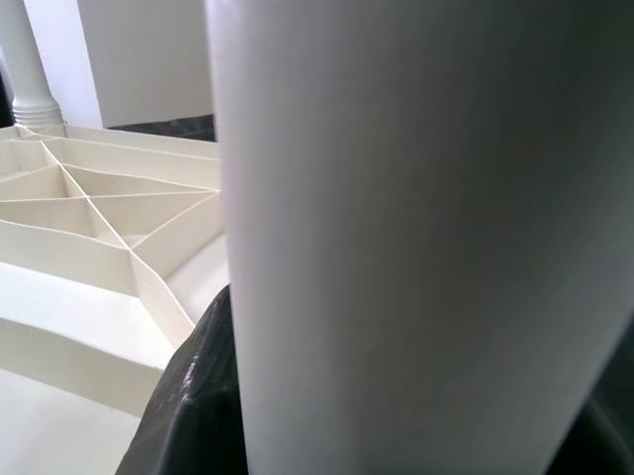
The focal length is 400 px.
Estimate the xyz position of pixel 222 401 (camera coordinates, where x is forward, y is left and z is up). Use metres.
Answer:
(0.058, 0.014, -0.025)

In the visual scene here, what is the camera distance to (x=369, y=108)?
4.3 centimetres

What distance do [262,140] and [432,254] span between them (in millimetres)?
25

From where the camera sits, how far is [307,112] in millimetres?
45

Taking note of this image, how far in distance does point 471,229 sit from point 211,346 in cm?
4.3

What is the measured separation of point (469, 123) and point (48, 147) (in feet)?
1.70

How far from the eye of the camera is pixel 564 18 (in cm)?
3.7

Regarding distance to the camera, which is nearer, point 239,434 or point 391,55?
point 391,55

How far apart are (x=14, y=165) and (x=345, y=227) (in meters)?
0.52

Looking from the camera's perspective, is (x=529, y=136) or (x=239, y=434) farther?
(x=239, y=434)

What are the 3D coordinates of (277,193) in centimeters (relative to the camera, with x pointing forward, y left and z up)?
(5.0, 0.5, 0.5)

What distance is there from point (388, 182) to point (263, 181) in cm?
1.6

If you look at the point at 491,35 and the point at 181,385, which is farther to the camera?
the point at 181,385

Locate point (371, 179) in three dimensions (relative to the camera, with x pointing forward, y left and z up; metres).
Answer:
(0.045, -0.006, 0.006)

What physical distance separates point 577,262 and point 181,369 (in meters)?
0.06

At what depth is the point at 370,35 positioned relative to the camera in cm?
4.0

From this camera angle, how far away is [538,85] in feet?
0.13

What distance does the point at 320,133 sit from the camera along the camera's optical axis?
45 millimetres

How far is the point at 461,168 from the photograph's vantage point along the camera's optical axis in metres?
0.04

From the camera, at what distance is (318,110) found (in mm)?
44

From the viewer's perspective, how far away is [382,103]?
42mm
